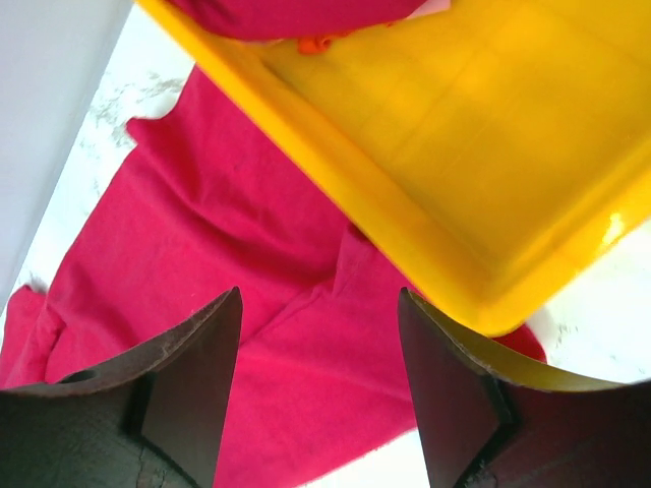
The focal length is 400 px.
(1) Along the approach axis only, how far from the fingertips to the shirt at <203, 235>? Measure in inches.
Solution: Around 4.9 inches forward.
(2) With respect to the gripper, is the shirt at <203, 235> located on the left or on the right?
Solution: Left, that's it.
